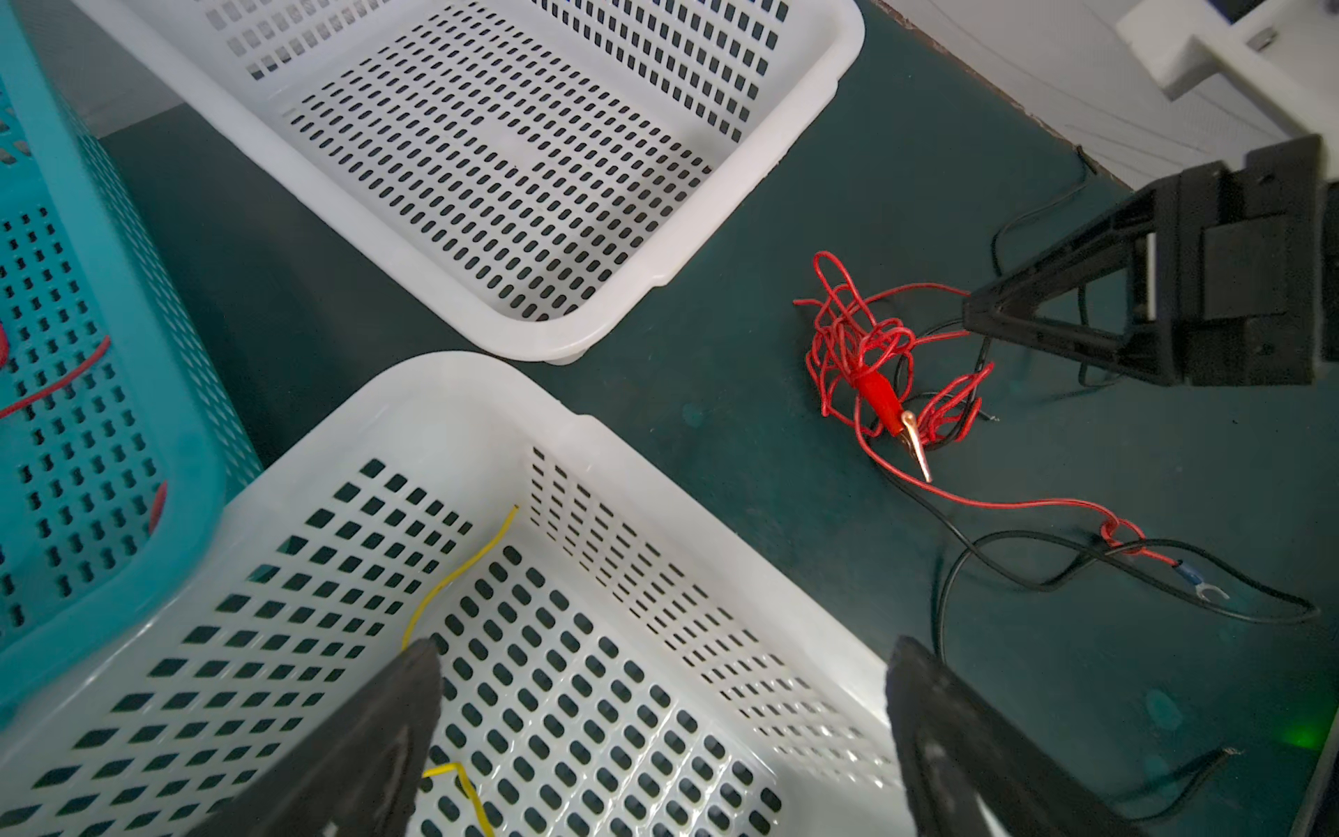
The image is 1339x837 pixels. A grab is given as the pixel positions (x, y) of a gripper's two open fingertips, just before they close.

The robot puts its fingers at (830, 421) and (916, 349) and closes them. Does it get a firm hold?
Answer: Yes

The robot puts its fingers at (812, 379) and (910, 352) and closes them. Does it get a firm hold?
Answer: Yes

